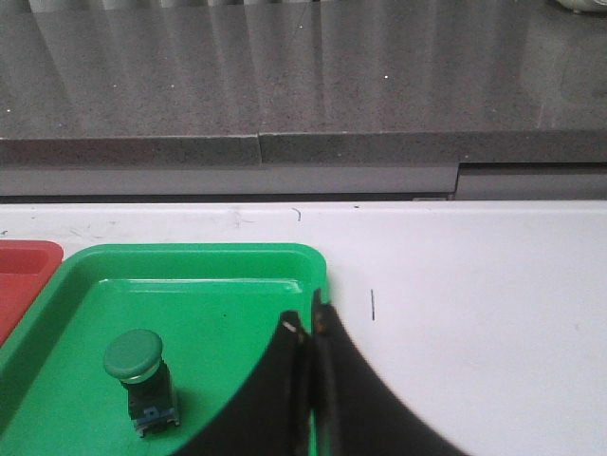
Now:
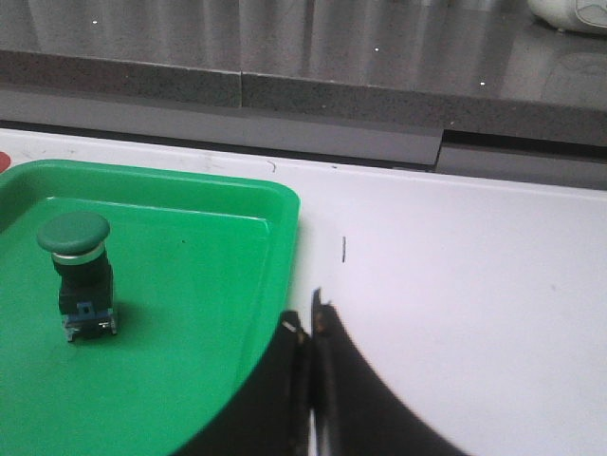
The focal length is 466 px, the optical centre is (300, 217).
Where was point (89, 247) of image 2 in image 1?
[148, 366]
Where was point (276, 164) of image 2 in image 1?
[300, 211]
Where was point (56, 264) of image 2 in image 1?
[123, 383]
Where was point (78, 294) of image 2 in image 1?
[143, 403]
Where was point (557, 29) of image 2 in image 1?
[572, 11]
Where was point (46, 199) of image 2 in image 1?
[99, 282]
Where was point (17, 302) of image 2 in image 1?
[91, 400]
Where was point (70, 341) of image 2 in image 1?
[142, 436]
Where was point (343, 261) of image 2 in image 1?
[373, 319]
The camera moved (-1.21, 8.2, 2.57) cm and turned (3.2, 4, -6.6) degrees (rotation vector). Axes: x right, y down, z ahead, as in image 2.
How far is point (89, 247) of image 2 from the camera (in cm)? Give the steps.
In image 1: (148, 366)
Lens distortion: small
Without the rotation = (148, 366) rotated by (-3.2, -4, 6.6) degrees = (89, 378)
Parallax in y = 378 - 247 = 131 px
Pixels from centre = 378 - 217 = 161 px
Depth = (focal length · move down - pixels from centre · move ahead) / parallax = (466 · 8.2 - 161 · 2.57) / 131 = (3821.2 - 413.77) / 131 = 3407.43 / 131 = 26.0 cm
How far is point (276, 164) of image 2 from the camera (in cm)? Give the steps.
In image 1: (300, 211)
Lens distortion: small
Without the rotation = (300, 211) rotated by (-3.2, -4, 6.6) degrees = (267, 235)
Parallax in y = 235 - 164 = 71 px
Pixels from centre = 235 - 217 = 18 px
Depth = (focal length · move down - pixels from centre · move ahead) / parallax = (466 · 8.2 - 18 · 2.57) / 71 = (3821.2 - 46.26) / 71 = 3774.94 / 71 = 53.2 cm
